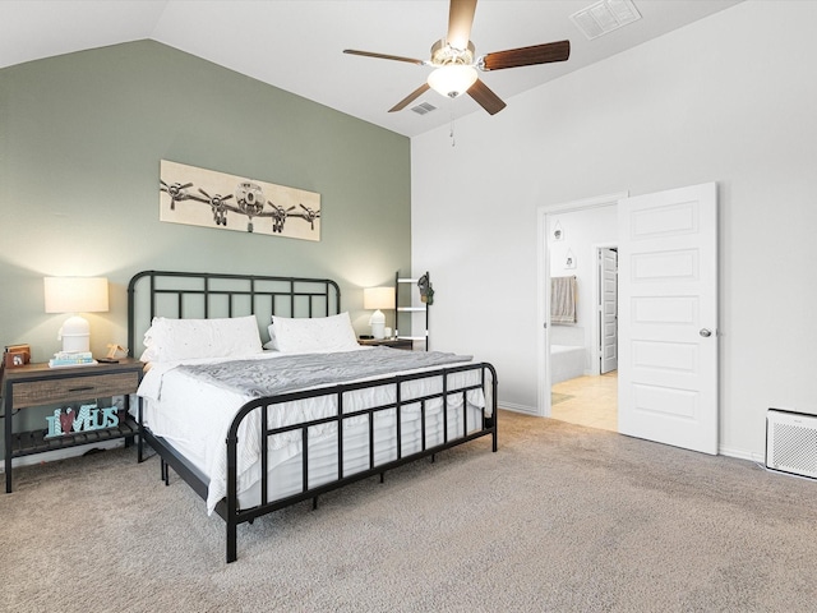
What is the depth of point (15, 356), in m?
2.991
